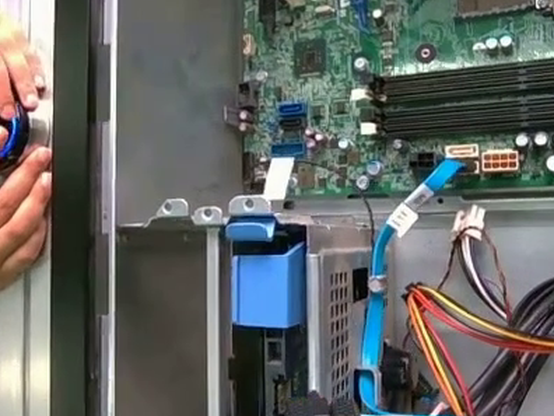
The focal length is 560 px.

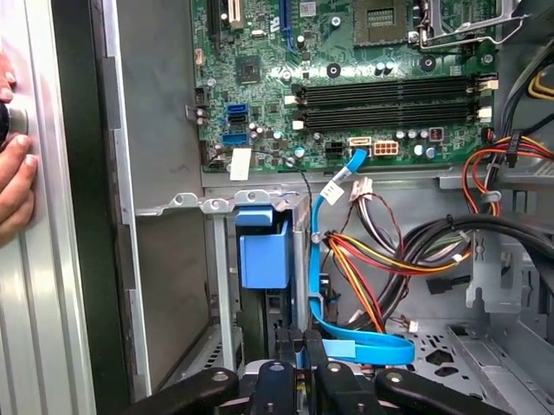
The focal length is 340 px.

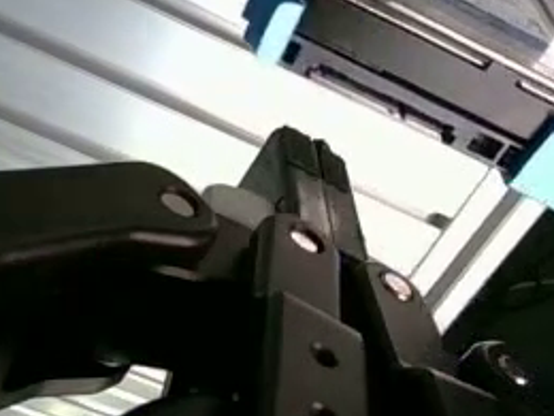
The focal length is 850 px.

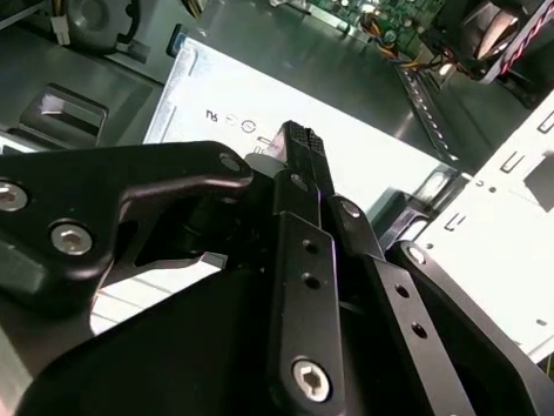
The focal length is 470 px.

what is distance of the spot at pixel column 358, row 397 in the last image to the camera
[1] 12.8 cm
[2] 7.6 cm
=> [2] 7.6 cm
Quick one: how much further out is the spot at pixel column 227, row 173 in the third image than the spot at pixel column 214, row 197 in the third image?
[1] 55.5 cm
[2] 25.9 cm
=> [2] 25.9 cm
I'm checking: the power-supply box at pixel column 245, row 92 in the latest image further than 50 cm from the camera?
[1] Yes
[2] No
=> [2] No
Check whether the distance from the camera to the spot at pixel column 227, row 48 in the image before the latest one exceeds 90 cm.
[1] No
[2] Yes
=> [1] No
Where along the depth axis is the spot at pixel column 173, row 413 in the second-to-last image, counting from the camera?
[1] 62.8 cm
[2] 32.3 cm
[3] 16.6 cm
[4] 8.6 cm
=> [4] 8.6 cm
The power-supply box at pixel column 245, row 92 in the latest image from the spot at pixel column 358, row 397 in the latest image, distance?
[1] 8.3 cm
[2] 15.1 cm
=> [2] 15.1 cm
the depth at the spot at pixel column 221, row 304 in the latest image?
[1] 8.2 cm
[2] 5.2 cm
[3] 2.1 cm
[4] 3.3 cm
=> [1] 8.2 cm
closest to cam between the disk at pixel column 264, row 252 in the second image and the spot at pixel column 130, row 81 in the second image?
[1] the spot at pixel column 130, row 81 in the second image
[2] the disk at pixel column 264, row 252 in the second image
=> [2] the disk at pixel column 264, row 252 in the second image
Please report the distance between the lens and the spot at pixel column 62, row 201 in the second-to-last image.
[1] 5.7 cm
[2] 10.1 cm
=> [2] 10.1 cm
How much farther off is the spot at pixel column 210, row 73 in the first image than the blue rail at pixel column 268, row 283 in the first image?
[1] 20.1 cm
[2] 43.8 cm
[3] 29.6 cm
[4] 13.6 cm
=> [4] 13.6 cm
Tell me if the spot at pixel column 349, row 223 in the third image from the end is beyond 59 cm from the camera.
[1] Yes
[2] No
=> [2] No
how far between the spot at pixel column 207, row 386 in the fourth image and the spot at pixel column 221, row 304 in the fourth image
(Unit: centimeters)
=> 1.8 cm
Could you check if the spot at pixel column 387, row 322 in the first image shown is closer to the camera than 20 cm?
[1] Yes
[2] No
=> [2] No
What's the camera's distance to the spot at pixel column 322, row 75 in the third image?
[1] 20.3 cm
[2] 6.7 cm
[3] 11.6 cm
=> [1] 20.3 cm
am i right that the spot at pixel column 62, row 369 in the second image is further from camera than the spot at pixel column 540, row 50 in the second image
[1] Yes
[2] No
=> [1] Yes
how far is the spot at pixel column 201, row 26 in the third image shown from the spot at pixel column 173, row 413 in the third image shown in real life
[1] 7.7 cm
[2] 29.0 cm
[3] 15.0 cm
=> [2] 29.0 cm
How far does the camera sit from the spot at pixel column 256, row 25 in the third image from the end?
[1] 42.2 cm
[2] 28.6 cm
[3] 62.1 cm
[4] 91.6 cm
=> [2] 28.6 cm
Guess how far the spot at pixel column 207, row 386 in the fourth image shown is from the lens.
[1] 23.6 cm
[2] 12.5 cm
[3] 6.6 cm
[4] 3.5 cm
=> [3] 6.6 cm
